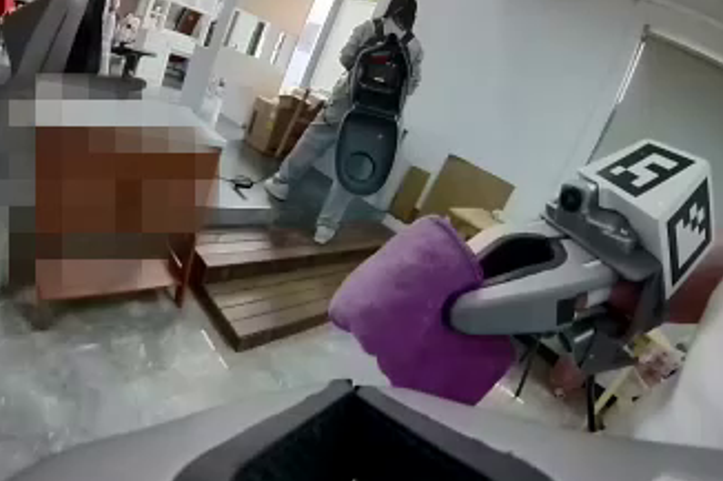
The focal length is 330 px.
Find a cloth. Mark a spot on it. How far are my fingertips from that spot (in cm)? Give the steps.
Where the fingertips would meet: at (375, 377), depth ≈ 11.0 cm
Cloth: at (406, 304), depth ≈ 19.1 cm
Forward = object depth - fingertip depth = 19.1 - 11.0 = 8.1 cm
Right of the fingertips ≈ 2.4 cm
Down from the fingertips ≈ -0.6 cm
Straight-line distance = √(forward² + right² + down²) = √(8.1² + 2.4² + (-0.6)²) = 8.5 cm
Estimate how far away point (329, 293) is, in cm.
196.7
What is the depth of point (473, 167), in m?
2.824
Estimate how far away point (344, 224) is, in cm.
280.6
